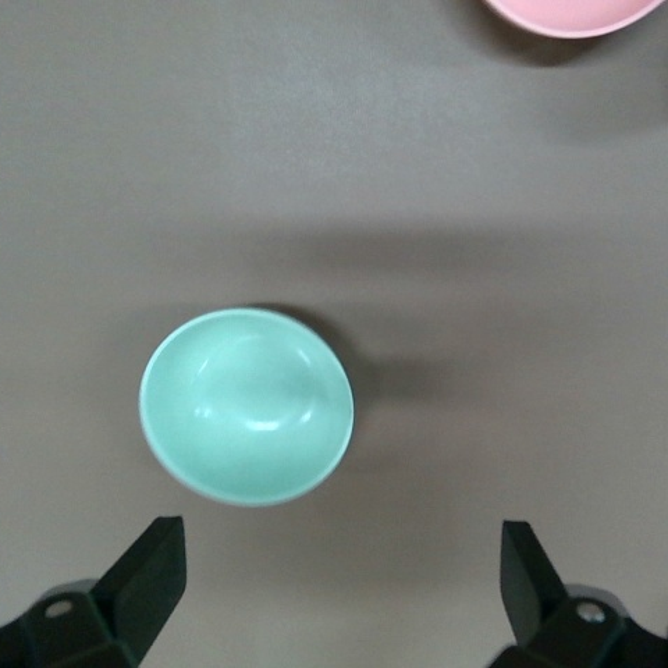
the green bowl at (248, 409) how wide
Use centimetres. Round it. The span of the green bowl at (248, 409) from edge to edge is 14 centimetres.
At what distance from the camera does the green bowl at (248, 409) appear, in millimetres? In camera coordinates, the green bowl at (248, 409) has a depth of 391 millimetres.
